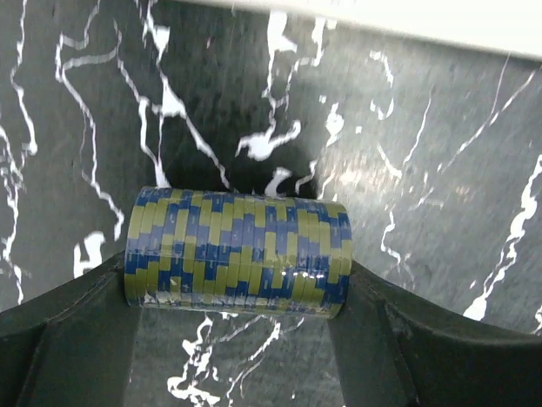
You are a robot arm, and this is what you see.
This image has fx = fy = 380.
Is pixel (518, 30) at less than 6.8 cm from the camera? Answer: no
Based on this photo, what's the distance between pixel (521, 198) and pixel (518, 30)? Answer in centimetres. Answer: around 7.9 cm
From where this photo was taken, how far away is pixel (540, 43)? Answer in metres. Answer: around 0.106 m
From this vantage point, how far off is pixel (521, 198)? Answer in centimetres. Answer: around 15.8 cm
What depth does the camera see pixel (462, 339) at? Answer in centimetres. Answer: around 5.5 cm
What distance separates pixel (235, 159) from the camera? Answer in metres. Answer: around 0.135 m
